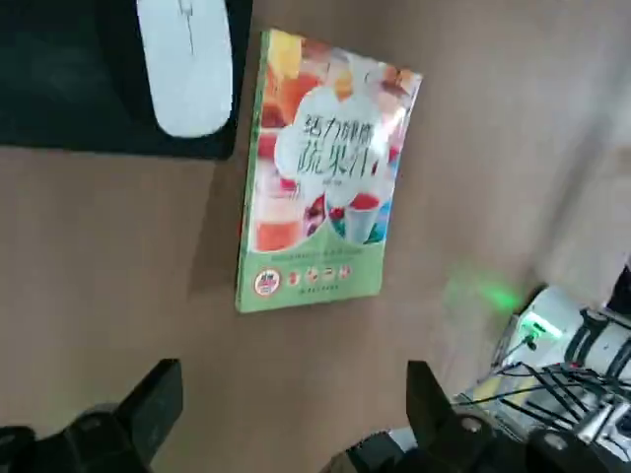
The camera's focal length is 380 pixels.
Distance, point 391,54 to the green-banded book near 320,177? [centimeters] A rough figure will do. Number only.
14
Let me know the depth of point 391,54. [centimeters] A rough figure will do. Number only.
38
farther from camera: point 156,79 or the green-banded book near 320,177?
green-banded book near 320,177
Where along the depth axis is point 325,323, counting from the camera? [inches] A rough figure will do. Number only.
19
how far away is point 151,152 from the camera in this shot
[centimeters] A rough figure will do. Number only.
28
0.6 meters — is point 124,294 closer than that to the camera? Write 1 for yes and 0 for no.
1
